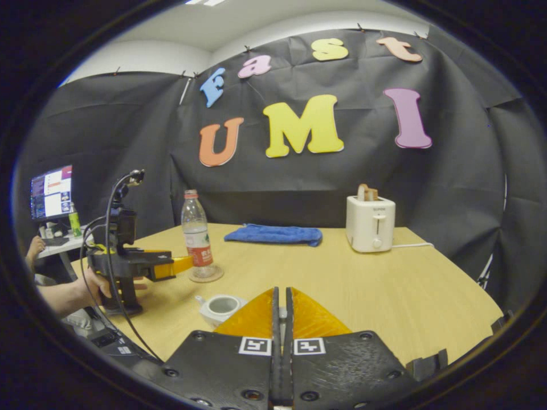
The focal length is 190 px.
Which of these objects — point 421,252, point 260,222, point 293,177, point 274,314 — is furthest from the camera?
point 260,222

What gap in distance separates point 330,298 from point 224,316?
0.200 meters

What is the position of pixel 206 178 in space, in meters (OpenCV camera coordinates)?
(-0.388, -0.174, 0.992)

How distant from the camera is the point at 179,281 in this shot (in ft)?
1.181

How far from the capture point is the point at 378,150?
0.573m

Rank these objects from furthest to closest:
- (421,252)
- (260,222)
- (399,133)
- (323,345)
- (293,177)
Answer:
(260,222)
(293,177)
(399,133)
(421,252)
(323,345)

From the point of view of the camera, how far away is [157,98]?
3.200 ft

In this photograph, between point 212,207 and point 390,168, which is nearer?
point 390,168

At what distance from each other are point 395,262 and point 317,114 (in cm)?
70.2

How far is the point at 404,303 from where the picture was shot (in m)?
0.210

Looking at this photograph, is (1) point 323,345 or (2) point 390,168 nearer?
(1) point 323,345

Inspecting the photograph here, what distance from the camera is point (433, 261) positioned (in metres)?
0.320

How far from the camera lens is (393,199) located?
0.595 metres

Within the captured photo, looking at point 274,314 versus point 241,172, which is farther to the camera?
point 241,172

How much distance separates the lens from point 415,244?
449 millimetres

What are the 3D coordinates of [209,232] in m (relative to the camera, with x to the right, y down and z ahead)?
(-0.300, 0.142, 0.810)

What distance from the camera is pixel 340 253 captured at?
48.7 cm

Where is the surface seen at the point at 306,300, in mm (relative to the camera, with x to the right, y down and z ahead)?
(23, 79, 114)

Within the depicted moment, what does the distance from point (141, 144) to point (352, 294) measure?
1.422 meters

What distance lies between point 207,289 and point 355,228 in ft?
1.397

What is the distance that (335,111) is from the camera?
640 mm

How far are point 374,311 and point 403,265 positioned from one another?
0.680ft

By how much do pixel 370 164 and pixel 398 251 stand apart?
14.85 inches
